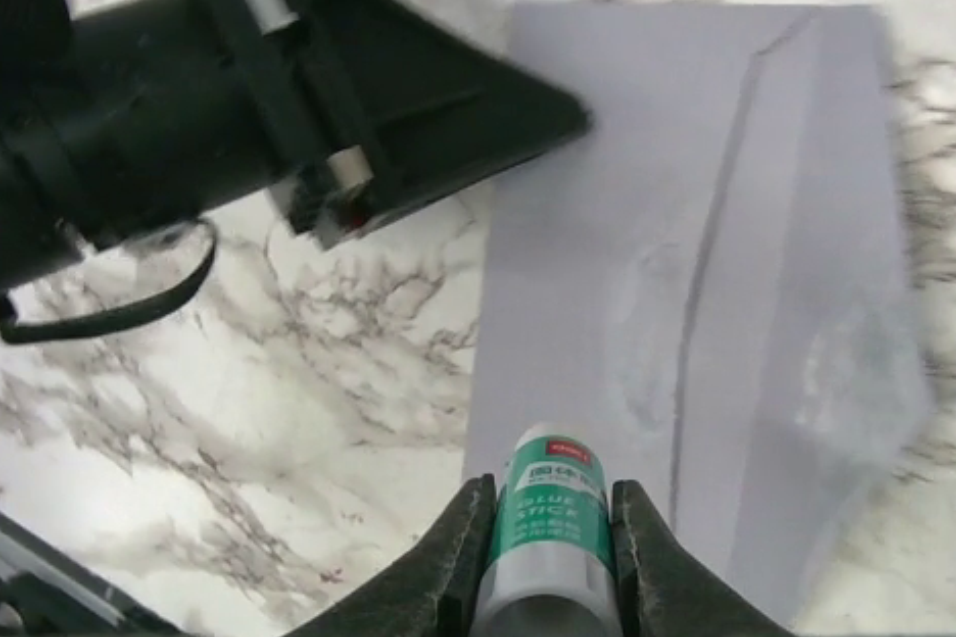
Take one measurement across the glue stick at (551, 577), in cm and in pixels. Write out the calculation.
True span: about 1.7 cm
Opposite edges: (483, 577), (613, 577)
Span in pixels = 613 - 483 = 130 px
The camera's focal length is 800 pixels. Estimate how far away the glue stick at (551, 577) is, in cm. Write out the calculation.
Distance = focal length * true span / span in pixels = 800 * 1.7 / 130 = 10.5 cm
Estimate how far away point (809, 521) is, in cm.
26.7
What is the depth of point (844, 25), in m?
0.24
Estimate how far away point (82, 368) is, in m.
0.42
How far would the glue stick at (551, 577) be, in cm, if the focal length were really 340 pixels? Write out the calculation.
Distance = focal length * true span / span in pixels = 340 * 1.7 / 130 = 4.4 cm
